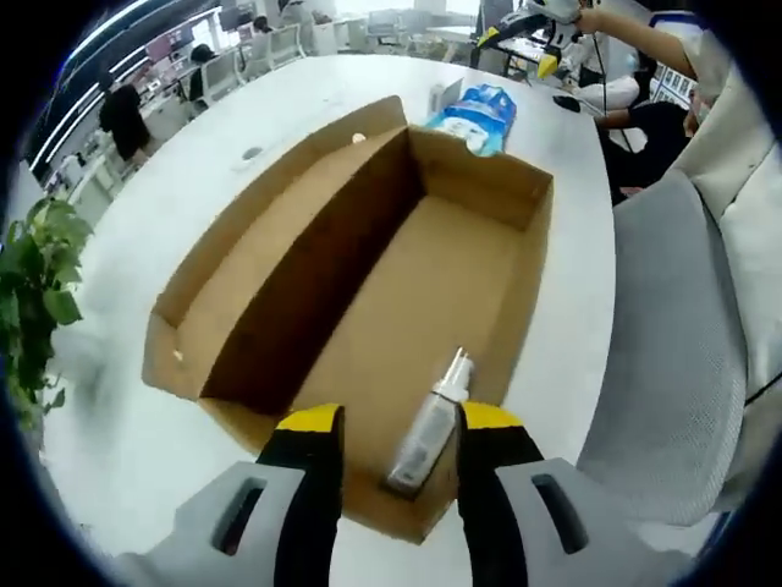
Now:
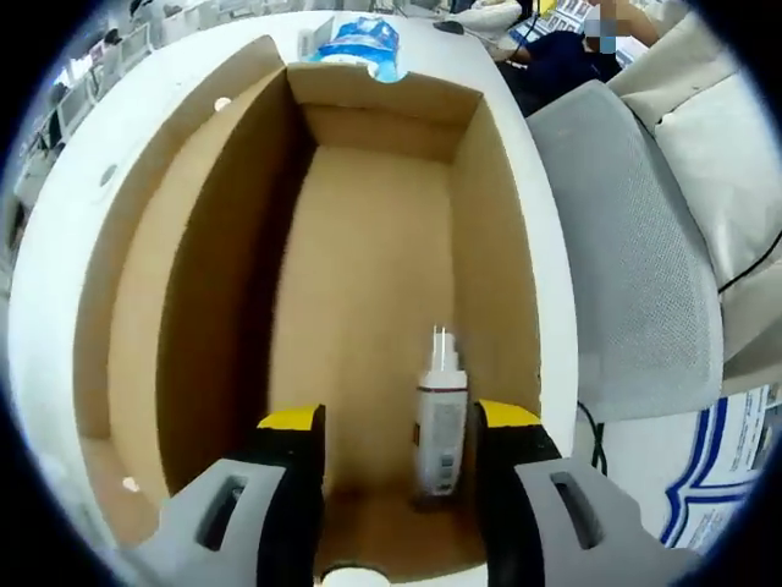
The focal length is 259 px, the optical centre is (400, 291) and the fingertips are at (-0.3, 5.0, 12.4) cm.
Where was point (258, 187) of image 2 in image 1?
[367, 214]
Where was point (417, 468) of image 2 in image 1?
[396, 457]
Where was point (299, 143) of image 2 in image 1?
[409, 191]
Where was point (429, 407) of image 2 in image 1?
[428, 409]
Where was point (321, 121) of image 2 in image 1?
[432, 176]
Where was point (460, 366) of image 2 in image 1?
[467, 387]
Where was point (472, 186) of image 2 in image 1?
[528, 256]
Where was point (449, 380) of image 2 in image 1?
[453, 394]
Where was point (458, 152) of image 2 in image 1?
[530, 224]
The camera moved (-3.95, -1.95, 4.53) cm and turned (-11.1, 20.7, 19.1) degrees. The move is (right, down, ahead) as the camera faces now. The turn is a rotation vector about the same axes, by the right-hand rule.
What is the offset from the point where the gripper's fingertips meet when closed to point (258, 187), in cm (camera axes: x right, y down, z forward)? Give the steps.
Match in image 1: (367, 214)
Lens distortion: too large to triangulate
Depth ≈ 13.8 cm
Right of the camera ≈ -9.1 cm
Down from the camera ≈ -6.6 cm
From the fingertips = (right, down, depth) - fingertips = (-9.1, -6.6, 13.8) - (-0.3, 5.0, 12.4) = (-8.8, -11.6, 1.4) cm
Between the fingers? no
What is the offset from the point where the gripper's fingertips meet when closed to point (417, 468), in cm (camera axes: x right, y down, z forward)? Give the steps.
Match in image 1: (396, 457)
Lens distortion: too large to triangulate
Depth ≈ 13.1 cm
Right of the camera ≈ 1.0 cm
Down from the camera ≈ 10.9 cm
From the fingertips = (right, down, depth) - fingertips = (1.0, 10.9, 13.1) - (-0.3, 5.0, 12.4) = (1.3, 5.9, 0.7) cm
Between the fingers? no
